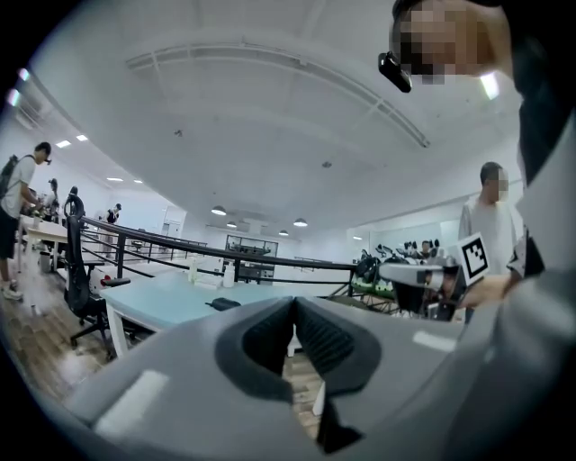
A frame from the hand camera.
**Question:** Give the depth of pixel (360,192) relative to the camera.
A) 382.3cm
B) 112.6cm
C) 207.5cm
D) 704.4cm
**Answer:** A) 382.3cm

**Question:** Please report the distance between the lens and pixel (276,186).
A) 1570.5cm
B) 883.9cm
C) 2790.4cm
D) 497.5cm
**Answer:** D) 497.5cm

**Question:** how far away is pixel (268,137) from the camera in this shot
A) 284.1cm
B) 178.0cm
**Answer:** A) 284.1cm

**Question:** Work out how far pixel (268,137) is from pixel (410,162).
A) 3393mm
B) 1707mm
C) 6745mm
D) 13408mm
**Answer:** A) 3393mm

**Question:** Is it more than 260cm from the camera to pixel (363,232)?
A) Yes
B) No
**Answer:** A) Yes

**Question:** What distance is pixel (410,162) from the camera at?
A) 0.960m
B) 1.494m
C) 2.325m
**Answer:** C) 2.325m

